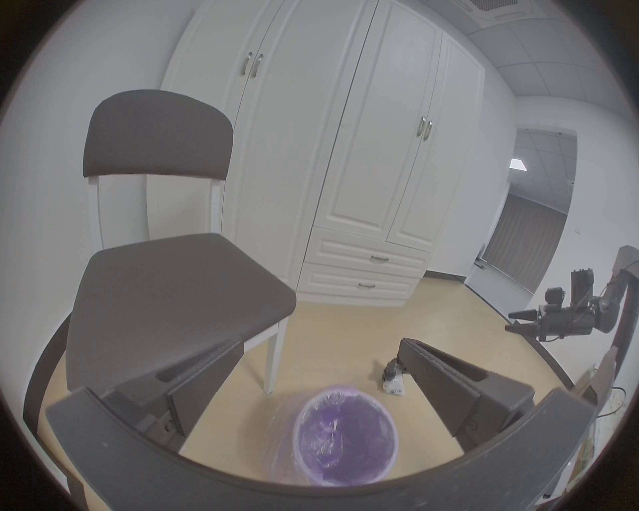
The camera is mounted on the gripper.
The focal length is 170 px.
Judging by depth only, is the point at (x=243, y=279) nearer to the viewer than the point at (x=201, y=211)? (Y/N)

Y.

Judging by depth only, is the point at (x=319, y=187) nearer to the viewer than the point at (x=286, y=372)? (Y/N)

N.

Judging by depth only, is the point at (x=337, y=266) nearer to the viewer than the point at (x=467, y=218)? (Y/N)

Y.

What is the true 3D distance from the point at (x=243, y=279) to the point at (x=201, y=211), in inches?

21.2 inches.

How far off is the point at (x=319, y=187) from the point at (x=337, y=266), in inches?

15.8 inches.

